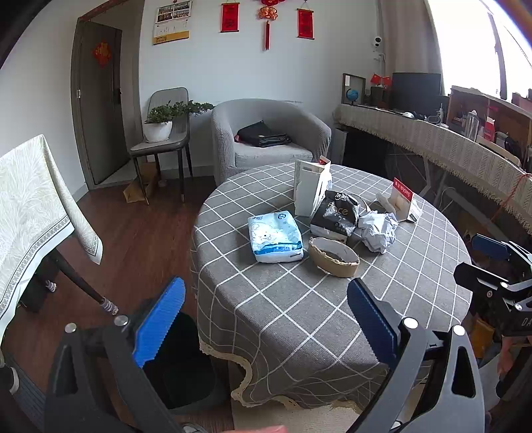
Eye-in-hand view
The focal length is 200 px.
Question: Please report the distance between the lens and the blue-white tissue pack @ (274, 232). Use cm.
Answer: 24.5 centimetres

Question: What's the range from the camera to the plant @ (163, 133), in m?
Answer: 1.207 metres

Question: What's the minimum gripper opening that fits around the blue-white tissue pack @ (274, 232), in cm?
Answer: 5.9 centimetres

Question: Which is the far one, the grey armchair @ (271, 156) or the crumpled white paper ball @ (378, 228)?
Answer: the grey armchair

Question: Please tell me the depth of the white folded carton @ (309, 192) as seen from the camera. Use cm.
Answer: 27.3 centimetres

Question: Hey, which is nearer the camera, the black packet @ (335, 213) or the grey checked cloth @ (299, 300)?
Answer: the grey checked cloth

